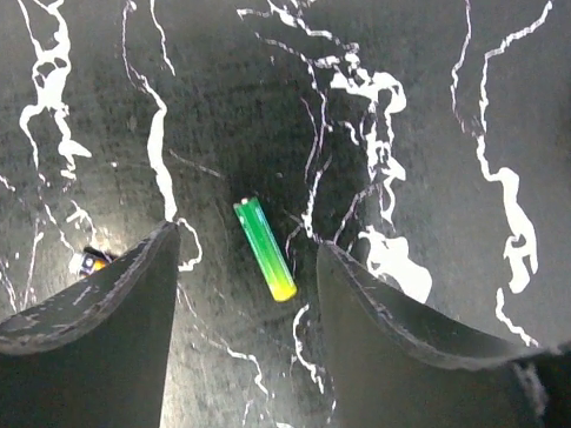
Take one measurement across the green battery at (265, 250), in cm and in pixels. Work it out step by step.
True span ≈ 4.5 cm
Opposite edges: (243, 199), (288, 299)
Span in pixels = √((288 - 243)² + (299 - 199)²) = 110 px
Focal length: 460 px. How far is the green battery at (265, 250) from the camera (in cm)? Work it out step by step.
Depth = focal length · true span / span in pixels = 460 · 4.5 / 110 = 18.8 cm
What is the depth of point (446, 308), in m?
0.197
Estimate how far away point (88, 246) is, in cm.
20.0
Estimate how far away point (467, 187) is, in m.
0.191
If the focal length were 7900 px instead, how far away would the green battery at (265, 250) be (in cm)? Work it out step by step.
Depth = focal length · true span / span in pixels = 7900 · 4.5 / 110 = 323.2 cm
